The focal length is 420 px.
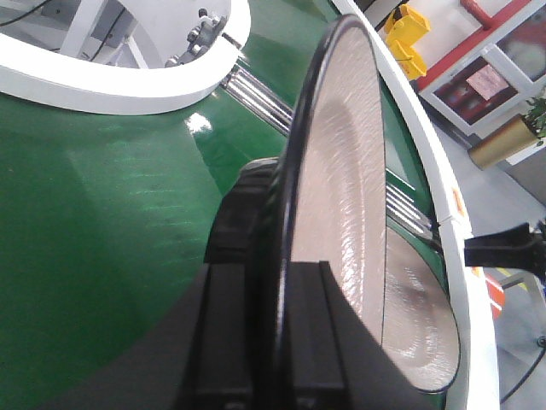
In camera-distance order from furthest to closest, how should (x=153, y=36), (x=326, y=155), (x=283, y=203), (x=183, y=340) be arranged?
1. (x=153, y=36)
2. (x=326, y=155)
3. (x=283, y=203)
4. (x=183, y=340)

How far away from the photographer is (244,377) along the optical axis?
0.076 meters

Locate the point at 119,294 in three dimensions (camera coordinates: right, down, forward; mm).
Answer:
(-120, 90, 356)

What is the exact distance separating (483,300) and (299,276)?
64.6cm

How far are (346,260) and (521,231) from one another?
0.293 m

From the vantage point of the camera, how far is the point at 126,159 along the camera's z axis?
0.434 m

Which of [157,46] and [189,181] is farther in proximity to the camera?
[157,46]

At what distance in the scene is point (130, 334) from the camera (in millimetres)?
345

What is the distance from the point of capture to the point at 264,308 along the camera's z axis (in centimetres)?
8.9

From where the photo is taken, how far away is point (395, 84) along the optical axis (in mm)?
1030

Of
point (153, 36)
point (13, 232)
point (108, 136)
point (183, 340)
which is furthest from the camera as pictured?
point (153, 36)

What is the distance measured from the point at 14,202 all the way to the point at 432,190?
0.742m

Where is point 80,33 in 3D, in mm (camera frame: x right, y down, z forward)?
(-412, -350, 963)

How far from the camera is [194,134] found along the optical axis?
1.709 feet

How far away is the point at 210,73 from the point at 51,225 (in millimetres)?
287

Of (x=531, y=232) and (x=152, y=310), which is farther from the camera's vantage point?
(x=531, y=232)

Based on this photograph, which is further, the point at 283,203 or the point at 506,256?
the point at 506,256

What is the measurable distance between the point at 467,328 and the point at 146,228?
455 mm

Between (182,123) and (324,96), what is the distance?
1.175 feet

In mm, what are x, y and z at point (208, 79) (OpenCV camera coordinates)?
(-68, -138, 539)

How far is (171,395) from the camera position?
6.3cm

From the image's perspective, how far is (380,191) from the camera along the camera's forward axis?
272 mm

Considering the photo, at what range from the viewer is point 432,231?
2.576ft
